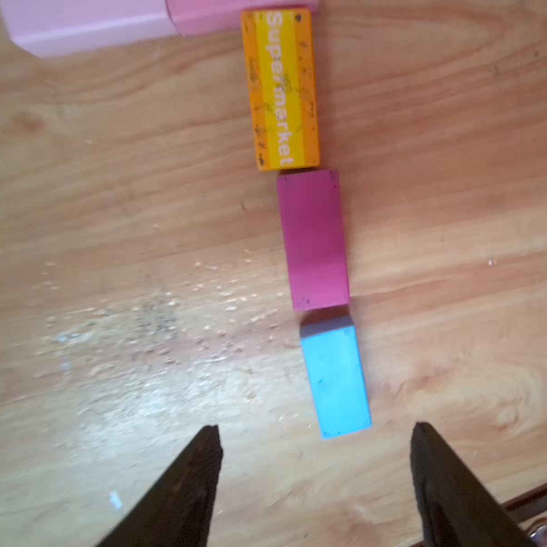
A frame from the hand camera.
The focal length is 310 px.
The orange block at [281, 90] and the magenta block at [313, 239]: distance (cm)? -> about 6.2 cm
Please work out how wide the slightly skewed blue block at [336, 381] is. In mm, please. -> about 28 mm
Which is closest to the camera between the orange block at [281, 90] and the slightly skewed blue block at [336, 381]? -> the orange block
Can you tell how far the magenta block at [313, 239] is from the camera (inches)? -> about 5.7 in
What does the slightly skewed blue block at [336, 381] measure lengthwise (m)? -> about 0.059 m
